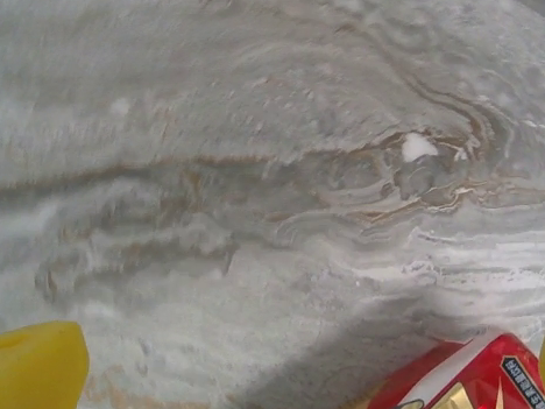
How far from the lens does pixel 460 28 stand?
28.9cm

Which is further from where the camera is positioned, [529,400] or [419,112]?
[419,112]

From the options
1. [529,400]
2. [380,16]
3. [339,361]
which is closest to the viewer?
[529,400]

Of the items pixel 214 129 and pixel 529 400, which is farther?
pixel 214 129

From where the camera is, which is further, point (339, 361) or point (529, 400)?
point (339, 361)

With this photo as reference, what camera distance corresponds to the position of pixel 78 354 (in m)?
0.10

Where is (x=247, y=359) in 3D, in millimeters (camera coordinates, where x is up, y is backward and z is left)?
(-80, -245, 13)

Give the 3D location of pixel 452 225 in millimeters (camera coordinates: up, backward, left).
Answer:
(-12, -260, -105)

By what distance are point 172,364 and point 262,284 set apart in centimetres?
6.0

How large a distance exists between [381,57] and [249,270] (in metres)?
0.16

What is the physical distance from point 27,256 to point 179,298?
0.09 m

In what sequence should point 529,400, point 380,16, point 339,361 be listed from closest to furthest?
point 529,400 → point 339,361 → point 380,16

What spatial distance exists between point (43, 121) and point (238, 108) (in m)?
0.11

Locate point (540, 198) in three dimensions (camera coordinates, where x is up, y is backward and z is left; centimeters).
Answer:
(0.3, -26.4, -16.2)

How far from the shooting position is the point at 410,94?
278 mm

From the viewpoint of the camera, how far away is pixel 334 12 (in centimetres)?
29.0

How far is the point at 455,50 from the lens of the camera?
28.5cm

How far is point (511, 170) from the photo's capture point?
0.27 meters

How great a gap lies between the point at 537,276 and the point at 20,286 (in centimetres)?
28.5

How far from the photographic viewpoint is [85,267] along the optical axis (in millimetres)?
255

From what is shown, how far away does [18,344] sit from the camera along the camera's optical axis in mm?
84

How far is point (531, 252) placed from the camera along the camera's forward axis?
257 mm

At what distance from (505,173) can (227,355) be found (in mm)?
193
